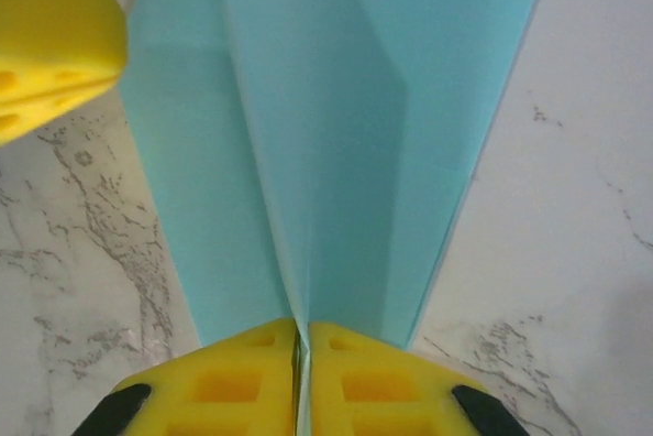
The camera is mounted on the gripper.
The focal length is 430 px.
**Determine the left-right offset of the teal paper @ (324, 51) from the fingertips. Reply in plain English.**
Taken left-right from the claw, the teal paper @ (324, 51) is located 0.5 centimetres to the right.

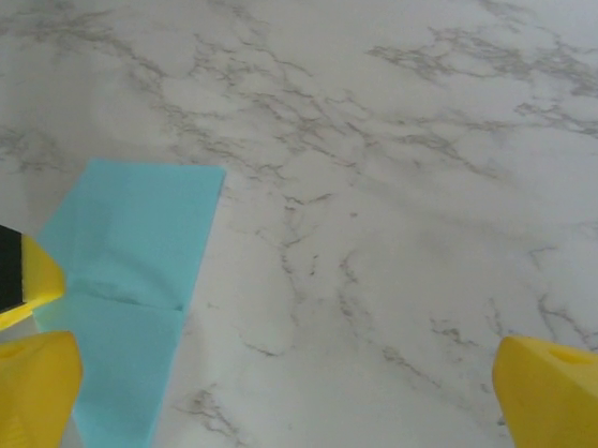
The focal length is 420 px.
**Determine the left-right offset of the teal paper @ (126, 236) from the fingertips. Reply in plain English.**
Taken left-right from the claw, the teal paper @ (126, 236) is located 10.3 centimetres to the left.

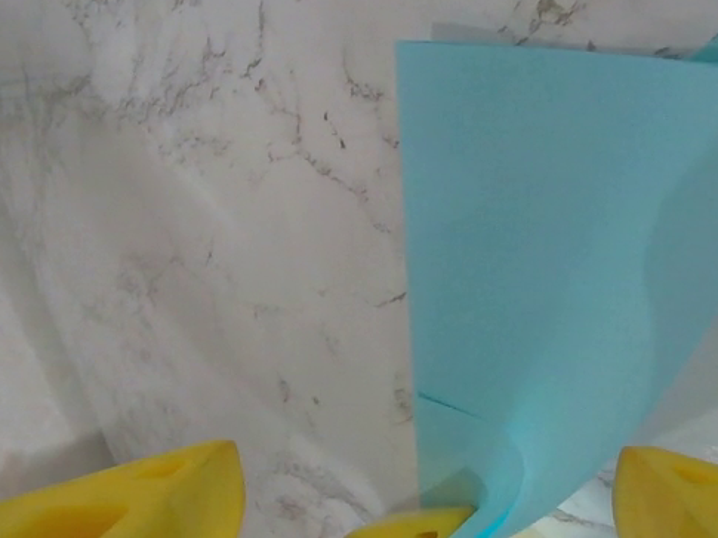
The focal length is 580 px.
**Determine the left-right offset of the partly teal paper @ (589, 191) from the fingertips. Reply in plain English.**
Taken left-right from the claw, the partly teal paper @ (589, 191) is located 3.3 centimetres to the right.

